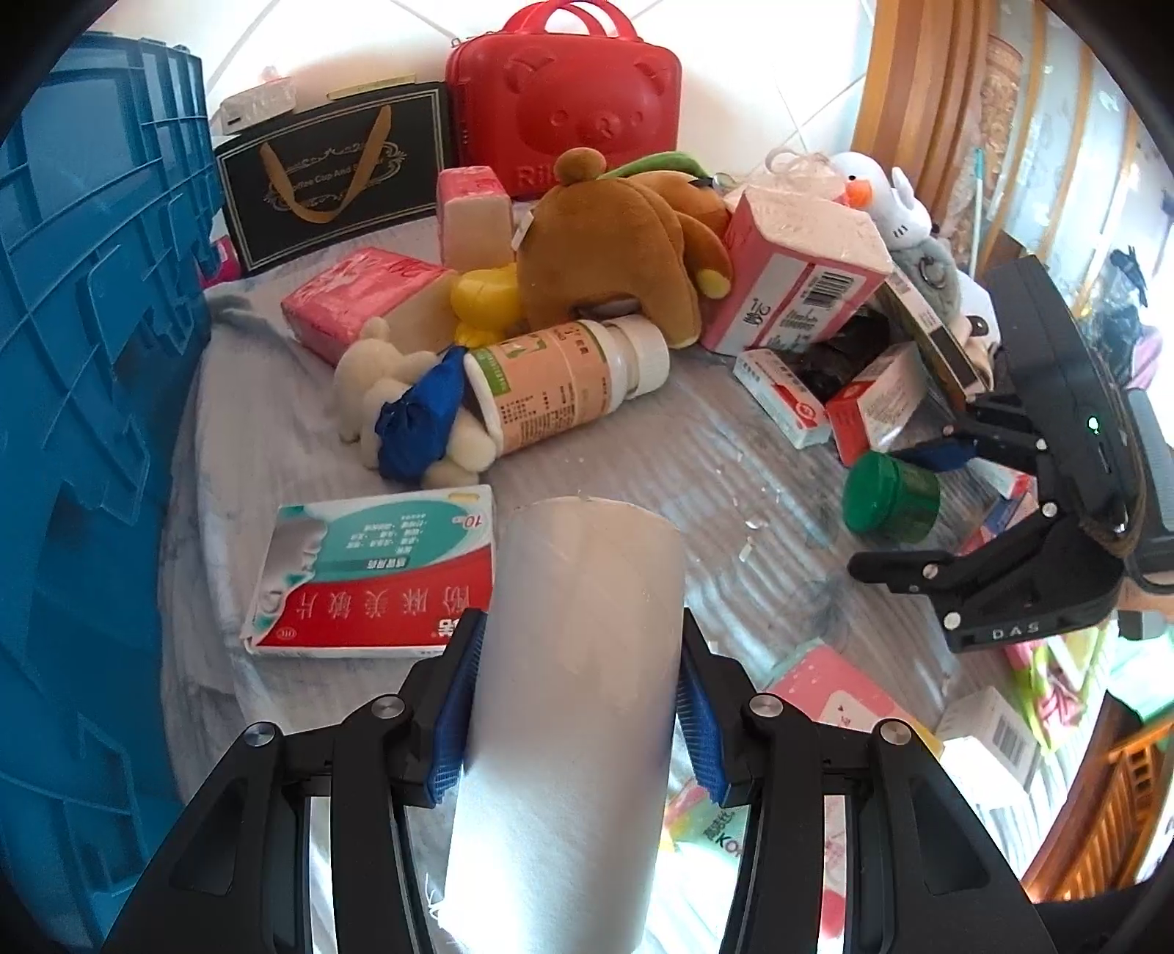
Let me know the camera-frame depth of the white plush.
19.6 centimetres

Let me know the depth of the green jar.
17.7 centimetres

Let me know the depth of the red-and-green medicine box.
16.3 centimetres

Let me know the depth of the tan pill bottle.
20.0 centimetres

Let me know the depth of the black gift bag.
35.3 centimetres

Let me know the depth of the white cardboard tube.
8.0 centimetres

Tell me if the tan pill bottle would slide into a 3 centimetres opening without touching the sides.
no

